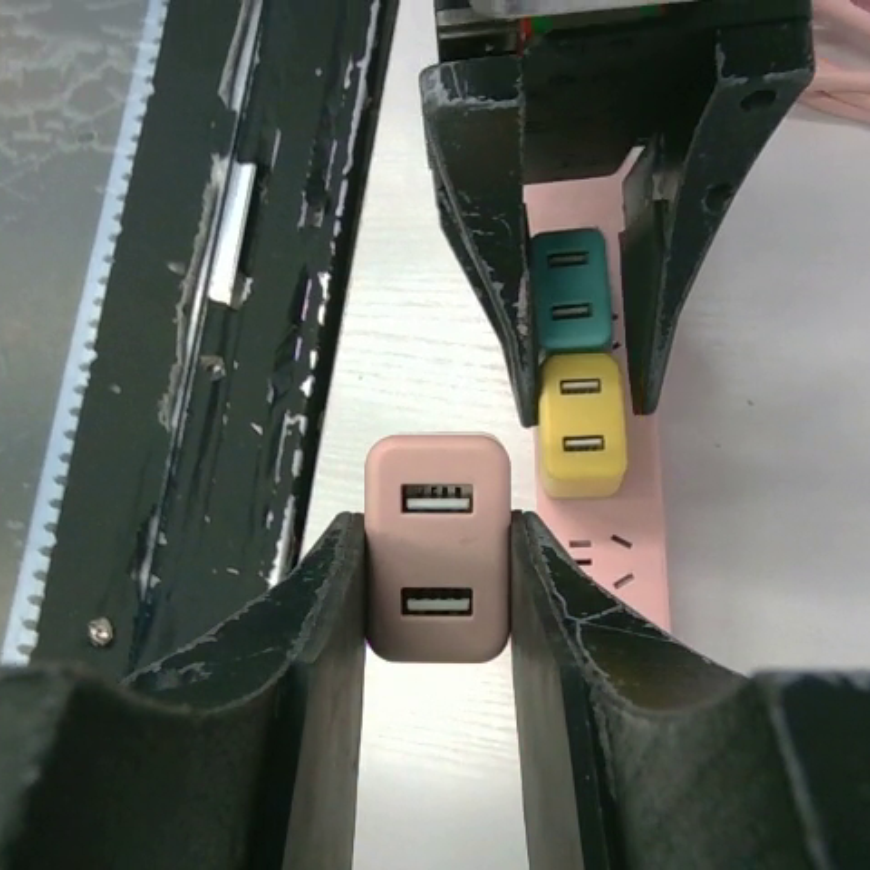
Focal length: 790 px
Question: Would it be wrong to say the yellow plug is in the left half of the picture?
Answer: Yes.

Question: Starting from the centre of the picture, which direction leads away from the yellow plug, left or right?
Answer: Left.

